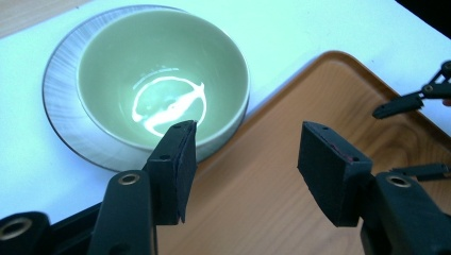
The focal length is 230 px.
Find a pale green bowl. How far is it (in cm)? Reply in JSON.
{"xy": [163, 73], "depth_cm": 23.7}
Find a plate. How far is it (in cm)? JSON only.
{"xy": [96, 146], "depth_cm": 19.6}
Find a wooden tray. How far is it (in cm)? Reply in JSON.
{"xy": [254, 215], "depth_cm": 20.8}
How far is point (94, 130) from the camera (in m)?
0.206
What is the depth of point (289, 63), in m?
0.284
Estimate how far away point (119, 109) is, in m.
0.214
